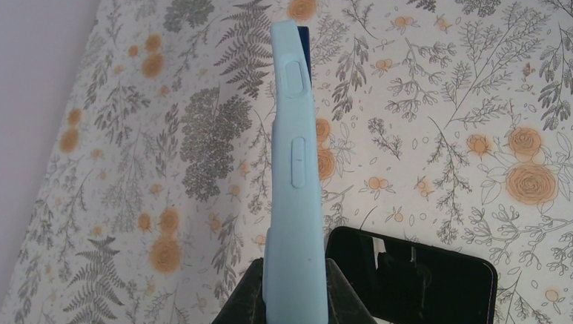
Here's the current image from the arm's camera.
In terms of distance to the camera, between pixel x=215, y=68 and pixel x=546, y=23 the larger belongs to pixel x=215, y=68.
